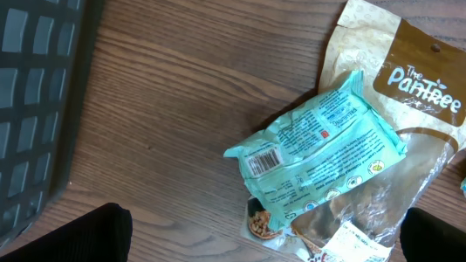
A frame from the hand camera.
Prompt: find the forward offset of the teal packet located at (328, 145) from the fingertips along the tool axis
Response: ~11.4 cm.

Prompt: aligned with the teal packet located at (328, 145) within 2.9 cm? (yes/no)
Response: No.

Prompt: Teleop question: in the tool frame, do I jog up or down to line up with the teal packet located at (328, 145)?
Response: Down.

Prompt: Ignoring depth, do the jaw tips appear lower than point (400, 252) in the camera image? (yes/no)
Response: No.

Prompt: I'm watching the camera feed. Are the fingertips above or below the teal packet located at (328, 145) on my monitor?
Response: Below.

